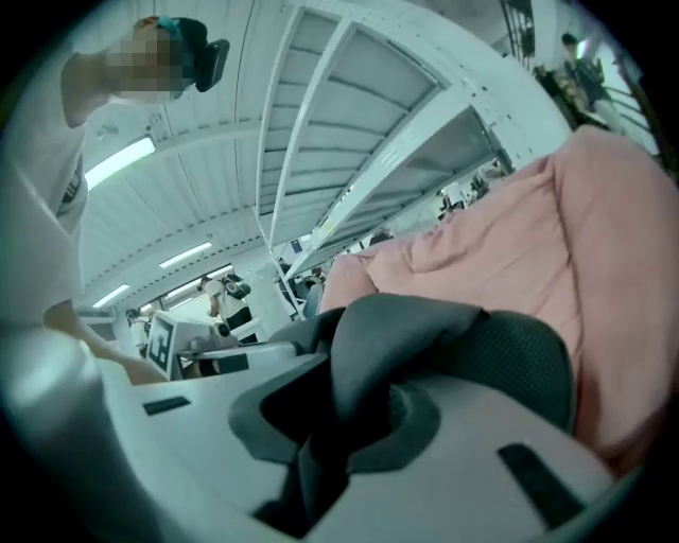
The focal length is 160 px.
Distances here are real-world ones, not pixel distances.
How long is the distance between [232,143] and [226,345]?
8.320 feet

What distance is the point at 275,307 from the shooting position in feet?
13.634

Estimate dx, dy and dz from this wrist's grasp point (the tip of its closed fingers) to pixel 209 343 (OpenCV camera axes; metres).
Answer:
(-0.150, 0.032, 0.041)

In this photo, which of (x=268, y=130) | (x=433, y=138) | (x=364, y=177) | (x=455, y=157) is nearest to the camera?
(x=433, y=138)

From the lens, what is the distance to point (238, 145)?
1.566 m

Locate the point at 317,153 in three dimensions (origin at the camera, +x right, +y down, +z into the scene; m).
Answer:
(-0.129, -0.639, 0.737)

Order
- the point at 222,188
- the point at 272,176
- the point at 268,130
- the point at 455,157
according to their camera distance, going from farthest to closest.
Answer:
the point at 222,188 > the point at 272,176 > the point at 268,130 > the point at 455,157

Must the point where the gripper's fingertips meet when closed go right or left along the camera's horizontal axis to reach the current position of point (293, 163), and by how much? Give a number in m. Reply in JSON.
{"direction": "left", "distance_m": 0.238}

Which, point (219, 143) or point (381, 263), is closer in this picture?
point (381, 263)

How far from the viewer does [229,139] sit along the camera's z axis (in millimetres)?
1306

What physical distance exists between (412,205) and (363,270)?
0.755m

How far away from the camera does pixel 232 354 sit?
0.372 ft

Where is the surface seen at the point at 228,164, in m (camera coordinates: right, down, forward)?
(-1.641, -1.554, 1.766)

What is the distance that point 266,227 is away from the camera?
399.3 centimetres

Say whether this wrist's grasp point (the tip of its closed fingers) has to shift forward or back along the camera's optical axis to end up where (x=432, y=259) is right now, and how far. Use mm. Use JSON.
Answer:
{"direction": "forward", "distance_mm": 130}

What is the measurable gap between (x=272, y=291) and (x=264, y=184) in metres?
3.514

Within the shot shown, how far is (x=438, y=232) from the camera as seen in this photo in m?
0.245

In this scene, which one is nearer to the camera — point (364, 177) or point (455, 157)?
point (364, 177)

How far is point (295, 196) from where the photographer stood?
3.415 ft

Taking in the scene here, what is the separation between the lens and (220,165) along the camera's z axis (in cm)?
168.9

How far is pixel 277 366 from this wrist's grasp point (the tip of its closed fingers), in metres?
0.040

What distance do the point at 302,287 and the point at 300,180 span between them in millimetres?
4023

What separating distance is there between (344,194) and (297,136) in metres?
0.815

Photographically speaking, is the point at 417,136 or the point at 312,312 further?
the point at 312,312

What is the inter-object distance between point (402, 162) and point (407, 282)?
10.44 inches

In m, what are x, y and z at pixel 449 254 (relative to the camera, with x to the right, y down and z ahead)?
(0.161, -0.027, 0.212)

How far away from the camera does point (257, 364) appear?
11.5cm
